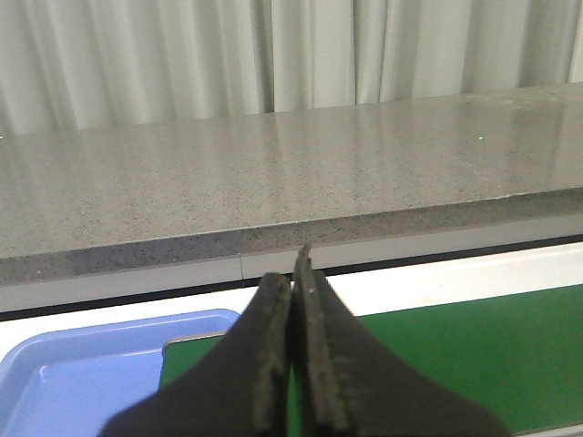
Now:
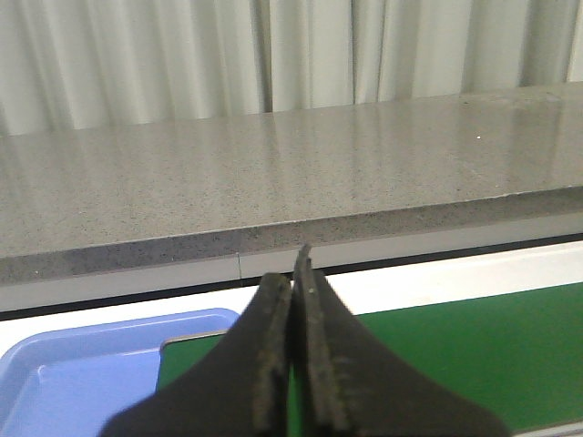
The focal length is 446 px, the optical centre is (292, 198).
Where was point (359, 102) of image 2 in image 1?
[360, 102]
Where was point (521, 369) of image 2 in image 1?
[523, 370]
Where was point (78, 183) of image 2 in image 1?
[81, 183]
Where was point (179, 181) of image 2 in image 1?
[181, 182]
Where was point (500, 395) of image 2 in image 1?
[503, 396]
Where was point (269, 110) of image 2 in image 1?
[270, 110]
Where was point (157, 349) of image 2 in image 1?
[159, 349]
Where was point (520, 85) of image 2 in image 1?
[521, 85]
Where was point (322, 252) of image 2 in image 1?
[324, 253]
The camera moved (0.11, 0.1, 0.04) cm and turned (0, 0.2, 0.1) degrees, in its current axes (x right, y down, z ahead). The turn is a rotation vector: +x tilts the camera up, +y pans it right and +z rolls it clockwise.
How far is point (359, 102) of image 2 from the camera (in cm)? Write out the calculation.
In image 1: (360, 102)
Lens distortion: small
Corrected for the turn = (360, 102) rotated by (0, -0.2, -0.1) degrees = (358, 102)
Shift in x = 358 - 359 = -1 px, too small to triangulate
Estimated depth ~ 121.6 cm
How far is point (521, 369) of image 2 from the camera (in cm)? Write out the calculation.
In image 1: (523, 370)
Lens distortion: small
Corrected for the turn = (523, 370) rotated by (0, -0.2, -0.1) degrees = (521, 369)
Shift in x = 521 - 521 = 0 px, too small to triangulate
Estimated depth ~ 37.4 cm
